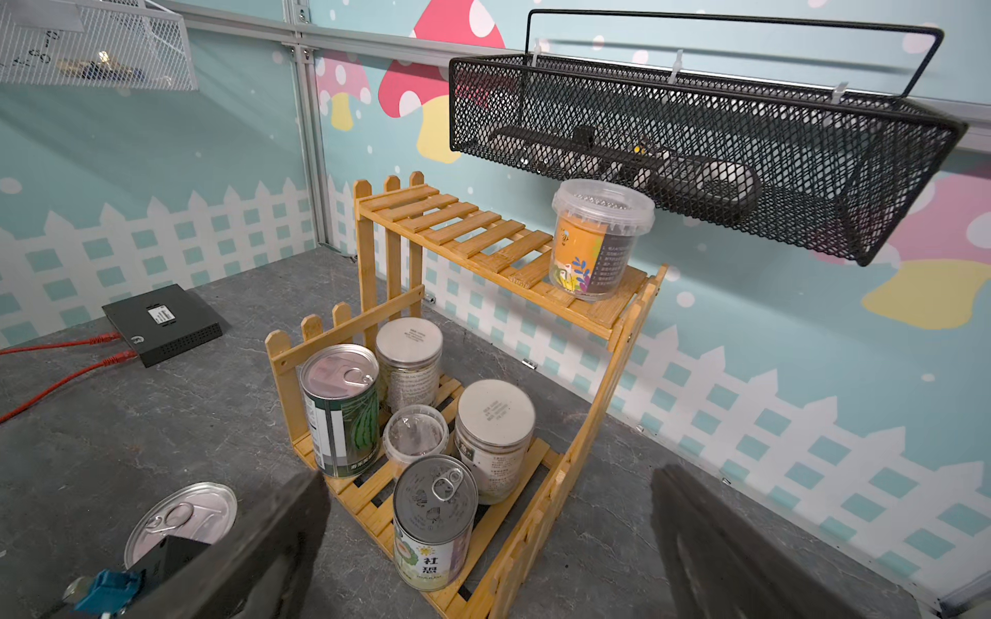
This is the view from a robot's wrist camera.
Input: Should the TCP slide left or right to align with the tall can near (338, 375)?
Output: left
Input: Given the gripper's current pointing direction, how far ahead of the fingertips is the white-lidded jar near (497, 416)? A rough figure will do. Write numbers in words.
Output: two hundred fourteen millimetres
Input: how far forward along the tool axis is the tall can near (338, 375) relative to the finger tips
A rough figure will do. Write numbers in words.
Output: two hundred twenty-three millimetres
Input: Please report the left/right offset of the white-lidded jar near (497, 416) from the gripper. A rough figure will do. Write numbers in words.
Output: seven millimetres to the right
